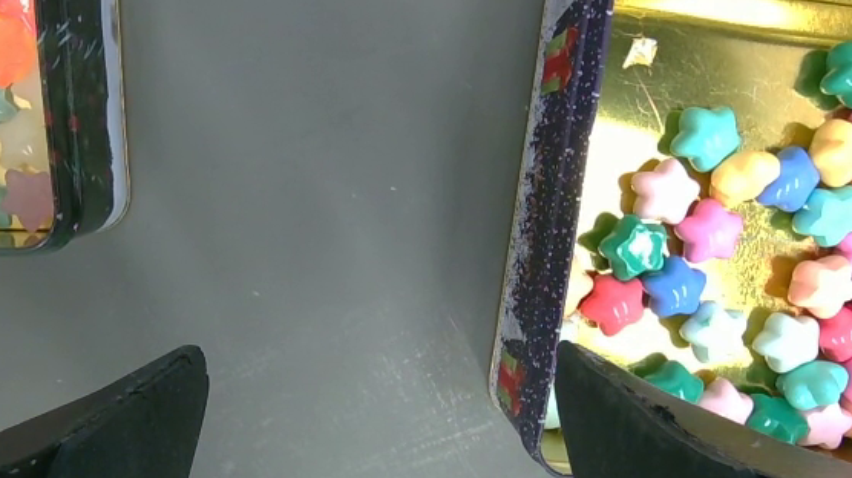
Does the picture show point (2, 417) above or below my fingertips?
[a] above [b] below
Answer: b
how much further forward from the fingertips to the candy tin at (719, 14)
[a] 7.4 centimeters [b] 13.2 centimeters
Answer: b
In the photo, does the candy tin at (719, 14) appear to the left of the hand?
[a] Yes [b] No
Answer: b
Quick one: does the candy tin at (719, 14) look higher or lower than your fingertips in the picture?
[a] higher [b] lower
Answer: a
